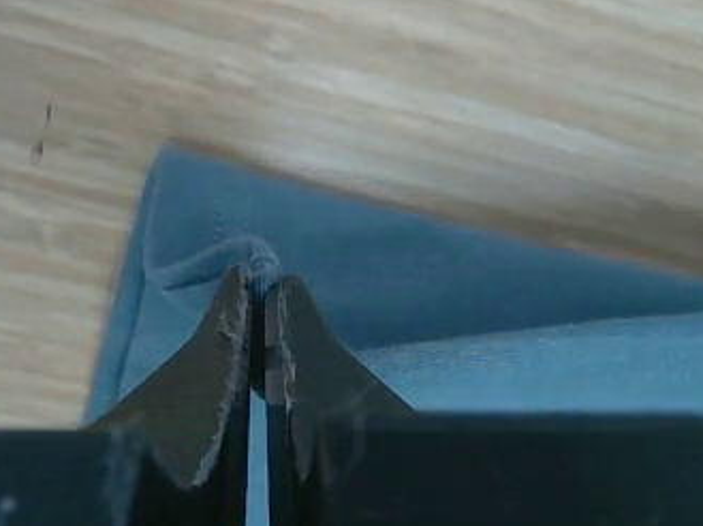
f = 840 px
Query: Please tell me the depth of point <52, 135> as seen from the camera. Give it in m.
Result: 0.180
Query: What is the depth value of point <560, 217> (m)?
Result: 0.212
Query: Along the viewing direction, how far away is point <355, 364> (m)?
Result: 0.101
